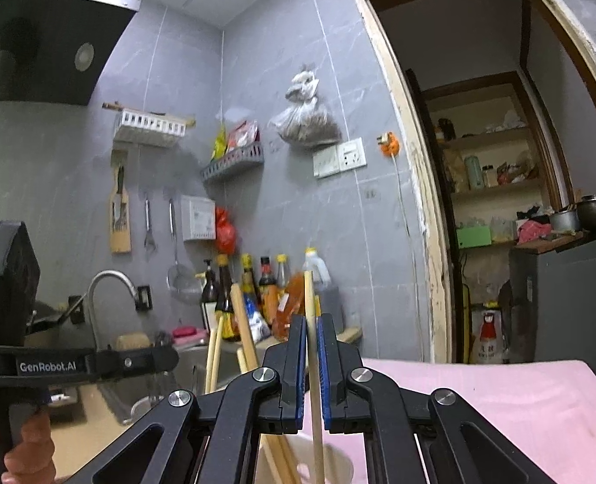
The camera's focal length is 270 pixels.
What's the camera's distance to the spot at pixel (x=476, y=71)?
138.3 cm

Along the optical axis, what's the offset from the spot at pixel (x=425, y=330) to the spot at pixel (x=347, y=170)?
12.4 cm

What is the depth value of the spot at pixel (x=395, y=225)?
68.8 cm

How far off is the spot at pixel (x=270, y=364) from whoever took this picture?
8.7 cm

